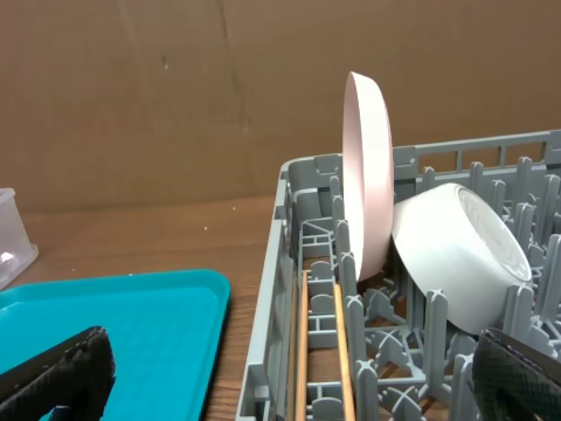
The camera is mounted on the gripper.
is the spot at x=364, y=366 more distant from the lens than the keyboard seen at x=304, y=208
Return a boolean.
The camera can't see the keyboard from here.

Depth ordering question: the spot at x=304, y=21 in front of the spot at x=15, y=395 relative to the camera? Return a boolean.
false

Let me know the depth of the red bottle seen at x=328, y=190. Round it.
I don't see the red bottle anywhere in the frame.

Could you estimate how far the spot at x=12, y=130 is from the camera? A rough figure will do.
656 mm.

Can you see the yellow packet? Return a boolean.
false

